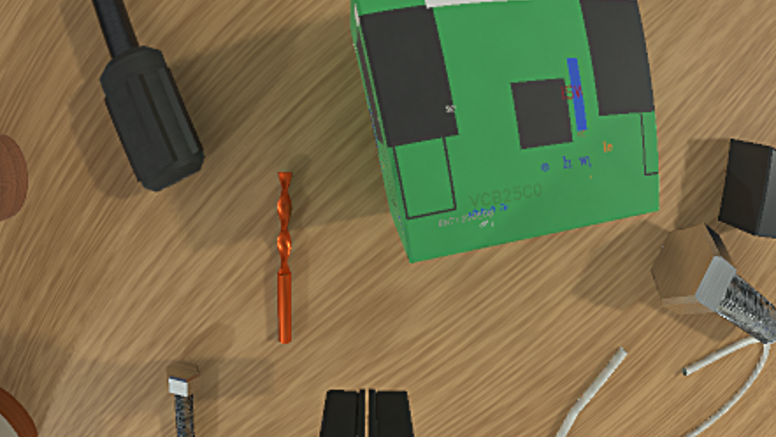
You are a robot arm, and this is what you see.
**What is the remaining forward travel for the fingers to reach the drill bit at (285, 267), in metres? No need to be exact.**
0.02

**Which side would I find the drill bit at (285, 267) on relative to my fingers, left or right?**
left

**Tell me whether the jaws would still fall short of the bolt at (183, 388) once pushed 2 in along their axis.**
no

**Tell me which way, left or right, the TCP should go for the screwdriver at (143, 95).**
left

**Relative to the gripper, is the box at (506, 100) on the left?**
no

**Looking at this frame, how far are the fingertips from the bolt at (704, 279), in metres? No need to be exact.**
0.12

